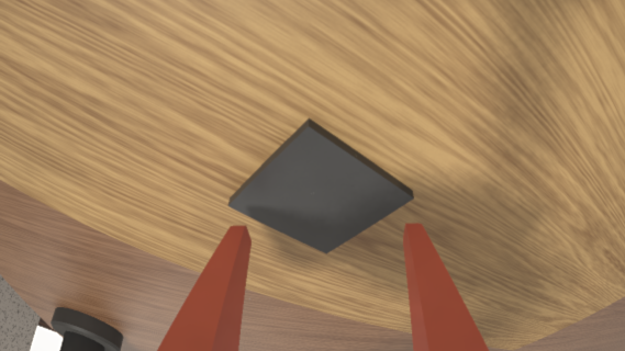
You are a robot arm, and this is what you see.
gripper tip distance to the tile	0.018 metres
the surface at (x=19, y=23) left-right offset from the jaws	left by 0.115 metres
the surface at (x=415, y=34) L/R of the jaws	right
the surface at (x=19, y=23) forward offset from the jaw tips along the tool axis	0.011 metres
